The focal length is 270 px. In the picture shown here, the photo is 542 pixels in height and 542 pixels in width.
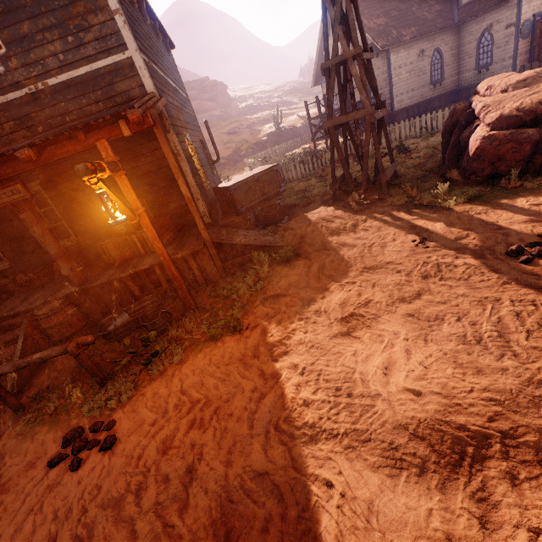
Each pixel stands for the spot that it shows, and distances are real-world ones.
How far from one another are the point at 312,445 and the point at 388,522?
32.5 inches

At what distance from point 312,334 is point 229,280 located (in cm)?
286

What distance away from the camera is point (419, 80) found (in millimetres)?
20047

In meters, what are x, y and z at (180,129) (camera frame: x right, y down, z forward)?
(-2.65, -4.14, 7.96)

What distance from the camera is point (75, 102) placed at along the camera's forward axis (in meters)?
6.16

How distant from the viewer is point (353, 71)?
7039 mm

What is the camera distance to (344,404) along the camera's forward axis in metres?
2.98

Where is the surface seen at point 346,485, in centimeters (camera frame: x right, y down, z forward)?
(65, 186, 234)

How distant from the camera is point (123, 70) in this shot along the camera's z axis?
19.8ft

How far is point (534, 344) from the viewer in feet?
9.46

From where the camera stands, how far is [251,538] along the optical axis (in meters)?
2.23

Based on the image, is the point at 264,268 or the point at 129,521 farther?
the point at 264,268

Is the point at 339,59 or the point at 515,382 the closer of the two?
the point at 515,382

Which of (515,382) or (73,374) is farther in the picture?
(73,374)

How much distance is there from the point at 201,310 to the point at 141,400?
2.05 metres

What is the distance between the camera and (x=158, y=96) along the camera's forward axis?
20.9 feet

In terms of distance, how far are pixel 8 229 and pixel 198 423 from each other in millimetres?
7706

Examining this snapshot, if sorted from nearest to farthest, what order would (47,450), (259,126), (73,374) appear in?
(47,450), (73,374), (259,126)

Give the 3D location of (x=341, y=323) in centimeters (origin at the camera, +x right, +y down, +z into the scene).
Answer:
(106, 80, 408)

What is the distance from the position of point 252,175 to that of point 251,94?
65864 mm

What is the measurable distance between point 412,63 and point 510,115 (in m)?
18.0

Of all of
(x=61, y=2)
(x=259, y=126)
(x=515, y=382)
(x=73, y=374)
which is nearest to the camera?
(x=515, y=382)

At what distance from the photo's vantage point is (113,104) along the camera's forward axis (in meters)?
6.26
